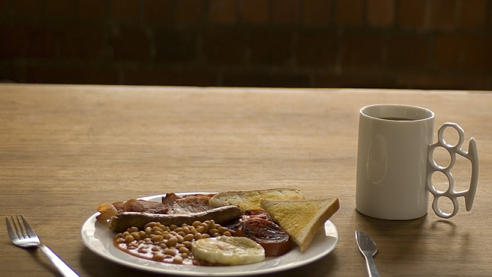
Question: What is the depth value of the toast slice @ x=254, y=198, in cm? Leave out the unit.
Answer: 99.9

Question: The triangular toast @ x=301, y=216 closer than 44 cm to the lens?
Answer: no

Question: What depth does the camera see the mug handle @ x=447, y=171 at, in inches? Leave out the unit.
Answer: 38.9

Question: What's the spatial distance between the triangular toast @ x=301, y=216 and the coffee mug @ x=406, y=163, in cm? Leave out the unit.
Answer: 13.2

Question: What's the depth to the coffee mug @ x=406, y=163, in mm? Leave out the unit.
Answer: 978

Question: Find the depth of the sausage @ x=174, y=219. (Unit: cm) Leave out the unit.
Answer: 91.4

